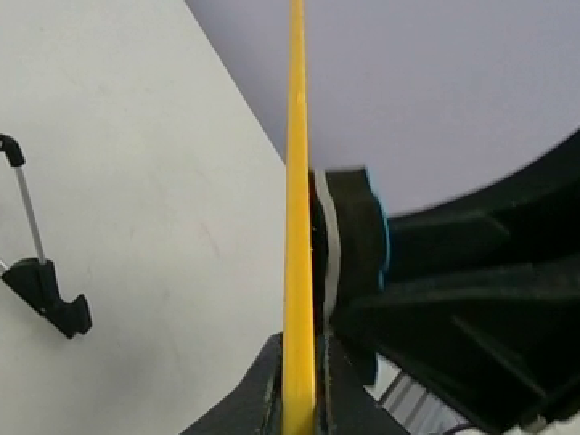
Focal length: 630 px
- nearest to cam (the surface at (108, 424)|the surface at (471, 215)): The surface at (471, 215).
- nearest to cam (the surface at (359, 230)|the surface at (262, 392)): The surface at (262, 392).
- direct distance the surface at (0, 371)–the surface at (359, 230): 369 mm.
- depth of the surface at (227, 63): 949 mm.
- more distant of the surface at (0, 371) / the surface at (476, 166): The surface at (476, 166).
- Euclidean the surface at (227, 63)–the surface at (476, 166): 391 mm.
